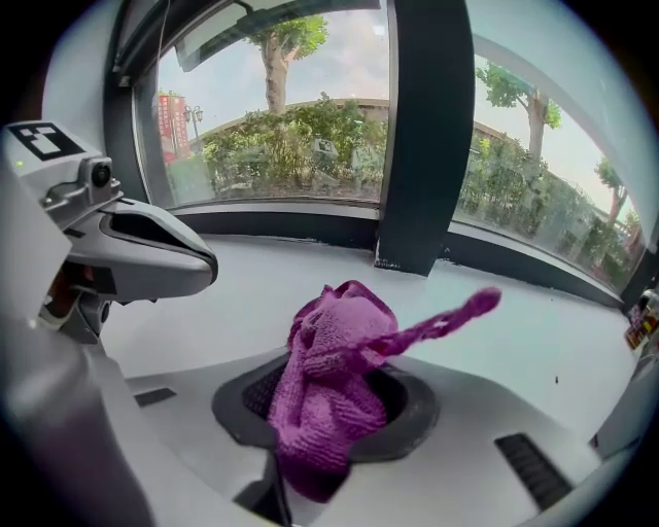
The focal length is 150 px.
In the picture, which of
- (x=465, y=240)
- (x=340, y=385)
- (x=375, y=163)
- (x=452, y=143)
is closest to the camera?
(x=340, y=385)

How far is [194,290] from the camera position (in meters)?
0.08

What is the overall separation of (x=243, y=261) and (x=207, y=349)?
0.466 feet

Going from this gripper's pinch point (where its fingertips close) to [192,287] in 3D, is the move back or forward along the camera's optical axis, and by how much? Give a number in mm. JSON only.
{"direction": "back", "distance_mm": 27}

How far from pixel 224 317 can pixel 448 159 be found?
0.29 m

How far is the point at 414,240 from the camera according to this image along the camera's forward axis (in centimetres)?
17.2

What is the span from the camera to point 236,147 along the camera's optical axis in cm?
27.8

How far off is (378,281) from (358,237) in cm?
8.4

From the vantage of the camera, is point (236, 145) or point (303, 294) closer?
point (303, 294)

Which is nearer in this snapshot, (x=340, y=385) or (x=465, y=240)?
(x=340, y=385)

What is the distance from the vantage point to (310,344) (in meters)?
0.09

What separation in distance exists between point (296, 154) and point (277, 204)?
108mm

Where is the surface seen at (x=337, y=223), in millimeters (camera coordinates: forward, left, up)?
(238, -11, 69)

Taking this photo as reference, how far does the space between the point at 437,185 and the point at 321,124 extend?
0.24 metres

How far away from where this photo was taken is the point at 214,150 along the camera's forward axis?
288 millimetres

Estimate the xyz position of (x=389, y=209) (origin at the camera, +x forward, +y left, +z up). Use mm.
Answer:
(161, -66, 65)

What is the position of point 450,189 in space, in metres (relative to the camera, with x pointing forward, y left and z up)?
(0.128, -0.125, 0.081)

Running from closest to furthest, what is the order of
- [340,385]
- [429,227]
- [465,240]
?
[340,385] → [429,227] → [465,240]

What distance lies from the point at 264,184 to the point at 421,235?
0.34 meters

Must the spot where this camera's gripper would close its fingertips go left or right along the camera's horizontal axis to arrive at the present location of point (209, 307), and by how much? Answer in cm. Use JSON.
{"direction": "left", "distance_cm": 14.0}

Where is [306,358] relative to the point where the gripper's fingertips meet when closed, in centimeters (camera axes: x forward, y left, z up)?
(-3.0, 0.6, 0.4)

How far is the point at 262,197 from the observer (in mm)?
335

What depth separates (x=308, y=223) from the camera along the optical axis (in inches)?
9.81

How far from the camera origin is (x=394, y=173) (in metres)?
0.14

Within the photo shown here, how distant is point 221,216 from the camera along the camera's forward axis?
0.927 ft

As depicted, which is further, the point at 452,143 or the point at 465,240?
the point at 465,240

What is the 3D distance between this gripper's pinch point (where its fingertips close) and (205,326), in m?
0.13
